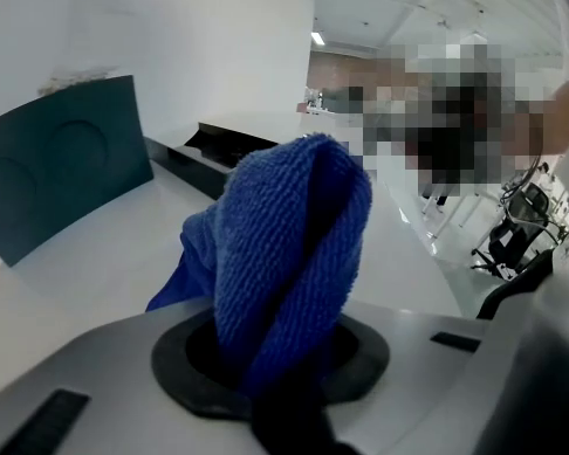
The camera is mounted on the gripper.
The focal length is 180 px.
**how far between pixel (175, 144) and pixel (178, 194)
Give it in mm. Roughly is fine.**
Best guess: 209 millimeters.

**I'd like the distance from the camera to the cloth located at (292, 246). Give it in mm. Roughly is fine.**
Somewhere near 59 millimeters.

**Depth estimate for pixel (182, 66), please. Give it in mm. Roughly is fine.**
The depth is 307 millimeters.

